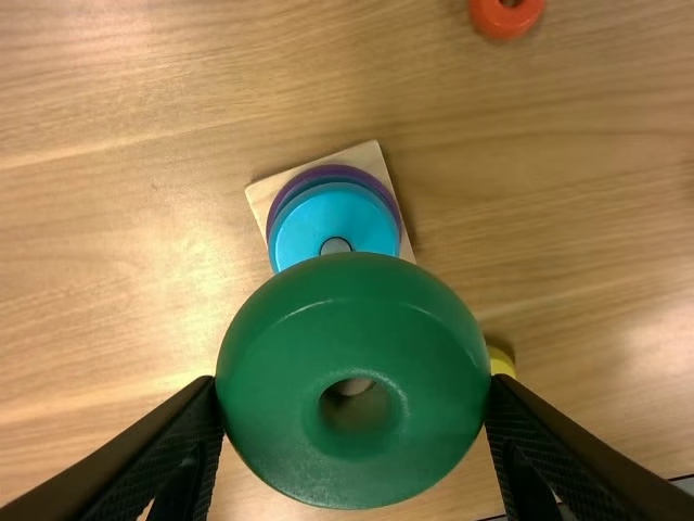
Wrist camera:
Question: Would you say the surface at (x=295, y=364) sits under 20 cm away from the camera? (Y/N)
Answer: Y

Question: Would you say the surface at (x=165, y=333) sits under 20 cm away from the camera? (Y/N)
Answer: N

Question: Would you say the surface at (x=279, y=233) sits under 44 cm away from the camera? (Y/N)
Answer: Y

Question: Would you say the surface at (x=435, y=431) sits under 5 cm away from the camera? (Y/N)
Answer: N

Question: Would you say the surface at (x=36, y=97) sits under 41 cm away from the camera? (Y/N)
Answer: Y

